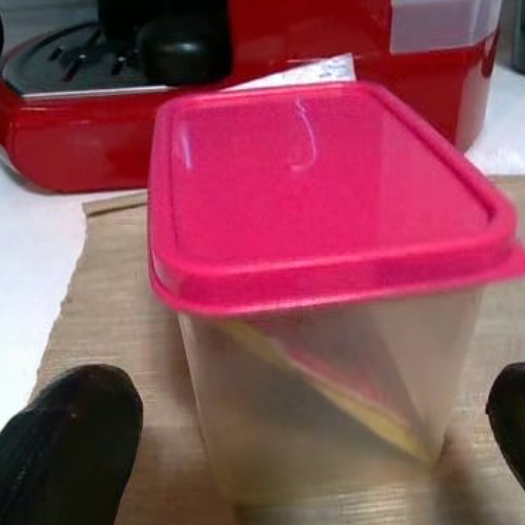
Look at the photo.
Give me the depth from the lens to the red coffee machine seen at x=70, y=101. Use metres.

0.252m.

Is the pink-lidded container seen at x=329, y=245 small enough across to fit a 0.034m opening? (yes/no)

No.

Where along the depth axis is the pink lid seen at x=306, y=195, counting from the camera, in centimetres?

11.0cm.

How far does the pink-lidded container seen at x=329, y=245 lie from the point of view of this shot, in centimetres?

9.4cm.

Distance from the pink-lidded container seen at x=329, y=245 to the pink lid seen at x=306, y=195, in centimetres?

2.0cm.

